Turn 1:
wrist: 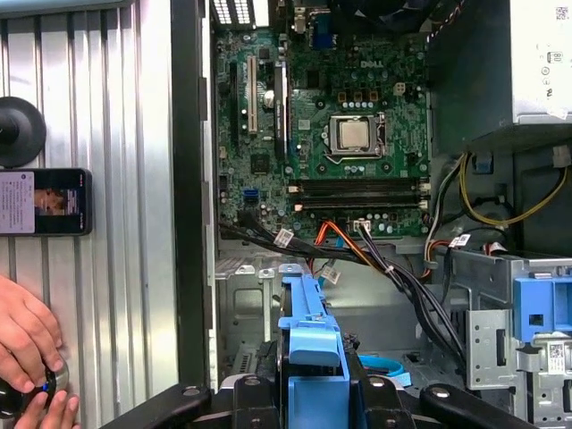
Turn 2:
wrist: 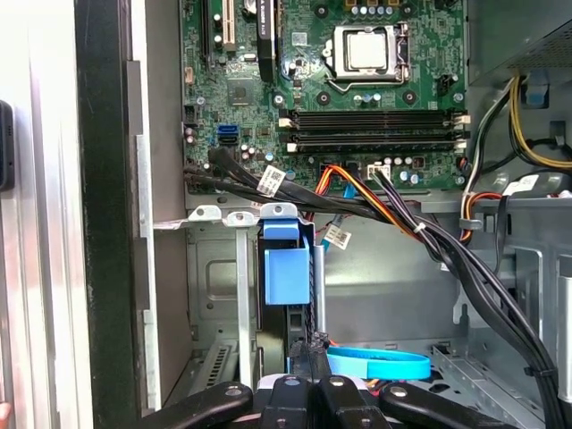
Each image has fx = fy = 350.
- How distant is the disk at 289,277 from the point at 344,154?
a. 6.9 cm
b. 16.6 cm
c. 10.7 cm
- b
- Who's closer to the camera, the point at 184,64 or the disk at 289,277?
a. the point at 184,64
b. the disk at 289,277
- b
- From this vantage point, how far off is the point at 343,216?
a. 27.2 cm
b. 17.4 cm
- a
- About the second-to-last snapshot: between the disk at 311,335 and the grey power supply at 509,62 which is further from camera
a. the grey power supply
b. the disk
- a
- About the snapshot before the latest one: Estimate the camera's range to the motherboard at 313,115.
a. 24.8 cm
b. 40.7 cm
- b
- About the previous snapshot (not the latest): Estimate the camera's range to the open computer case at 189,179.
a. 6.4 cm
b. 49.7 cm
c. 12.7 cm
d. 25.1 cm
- d
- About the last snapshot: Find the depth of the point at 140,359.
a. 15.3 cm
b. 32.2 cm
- a
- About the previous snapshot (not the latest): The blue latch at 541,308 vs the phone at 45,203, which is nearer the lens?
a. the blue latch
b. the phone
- a
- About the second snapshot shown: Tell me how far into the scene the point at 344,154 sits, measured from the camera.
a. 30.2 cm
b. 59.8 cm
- a
